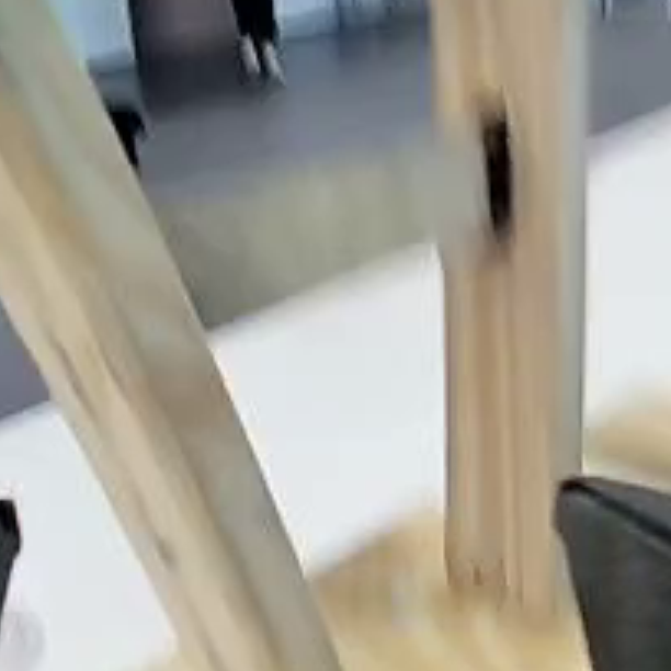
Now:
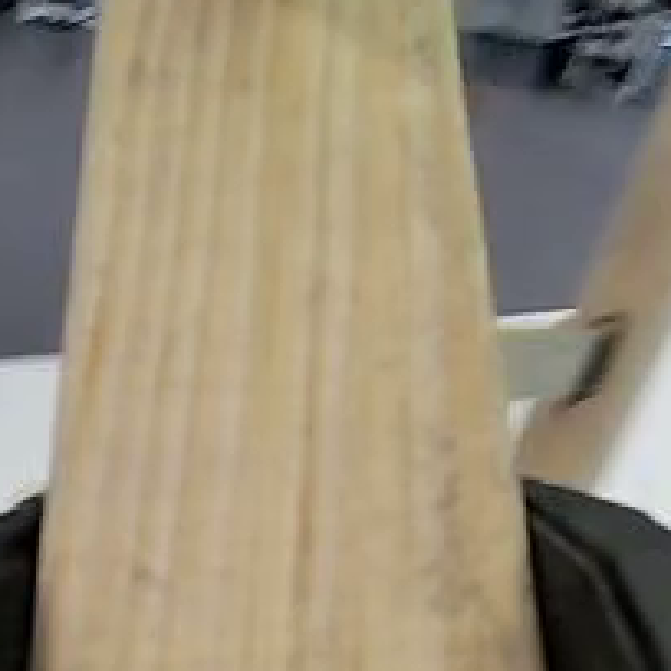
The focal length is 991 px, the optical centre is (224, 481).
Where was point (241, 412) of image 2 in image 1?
moved
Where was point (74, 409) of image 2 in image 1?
moved
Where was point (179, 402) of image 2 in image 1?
moved
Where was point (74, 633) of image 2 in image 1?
moved
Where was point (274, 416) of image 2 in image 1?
moved
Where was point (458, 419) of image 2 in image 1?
moved
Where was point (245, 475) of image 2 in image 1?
moved
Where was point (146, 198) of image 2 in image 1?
moved
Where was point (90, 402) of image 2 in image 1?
moved
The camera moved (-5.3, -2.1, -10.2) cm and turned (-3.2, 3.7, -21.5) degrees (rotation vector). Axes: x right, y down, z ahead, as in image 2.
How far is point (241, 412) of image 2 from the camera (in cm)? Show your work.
Match in image 1: it moved, so can't triangulate
Depth ≈ 8.7 cm
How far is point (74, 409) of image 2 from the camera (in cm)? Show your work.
Match in image 1: it moved, so can't triangulate
Depth ≈ 9.0 cm
